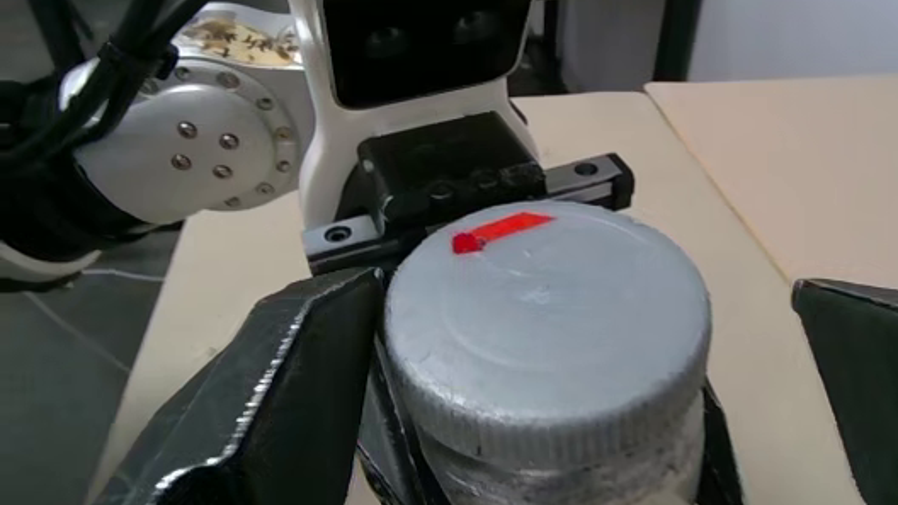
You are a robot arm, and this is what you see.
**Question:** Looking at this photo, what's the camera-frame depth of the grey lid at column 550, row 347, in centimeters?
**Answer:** about 8.9cm

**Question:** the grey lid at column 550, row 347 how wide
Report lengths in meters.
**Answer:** about 0.043m

